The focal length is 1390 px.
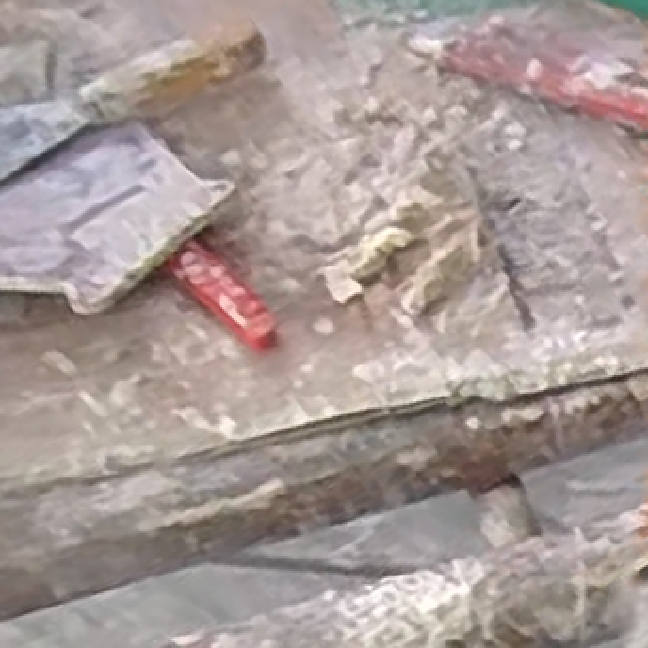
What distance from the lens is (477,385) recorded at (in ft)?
1.65

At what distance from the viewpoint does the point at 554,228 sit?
549mm

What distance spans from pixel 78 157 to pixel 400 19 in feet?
0.53

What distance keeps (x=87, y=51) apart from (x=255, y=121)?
85mm

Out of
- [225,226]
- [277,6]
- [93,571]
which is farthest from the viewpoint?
[277,6]

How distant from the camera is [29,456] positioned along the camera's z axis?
19.62 inches

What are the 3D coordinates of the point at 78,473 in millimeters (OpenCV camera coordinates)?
(-86, 53, 497)

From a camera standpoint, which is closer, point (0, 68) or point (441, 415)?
point (441, 415)

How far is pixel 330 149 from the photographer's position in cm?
57.9

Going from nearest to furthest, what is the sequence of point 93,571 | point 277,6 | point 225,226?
point 93,571 < point 225,226 < point 277,6

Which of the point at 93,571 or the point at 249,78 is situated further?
the point at 249,78

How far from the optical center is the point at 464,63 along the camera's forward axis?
602mm

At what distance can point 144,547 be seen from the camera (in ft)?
1.60

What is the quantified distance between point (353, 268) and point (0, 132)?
15.4 cm

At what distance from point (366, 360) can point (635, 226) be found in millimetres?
127

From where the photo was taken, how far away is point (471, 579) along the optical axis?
1.541 ft

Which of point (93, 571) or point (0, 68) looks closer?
point (93, 571)

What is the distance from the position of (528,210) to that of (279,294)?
0.348 feet

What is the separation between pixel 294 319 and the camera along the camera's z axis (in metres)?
0.53

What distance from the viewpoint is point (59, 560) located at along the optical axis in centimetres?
48.5

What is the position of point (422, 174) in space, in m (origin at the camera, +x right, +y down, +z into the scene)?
(0.041, -0.061, 0.571)

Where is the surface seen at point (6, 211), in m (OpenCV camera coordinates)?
(-0.119, -0.042, 0.541)

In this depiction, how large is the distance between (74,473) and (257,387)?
2.79 inches
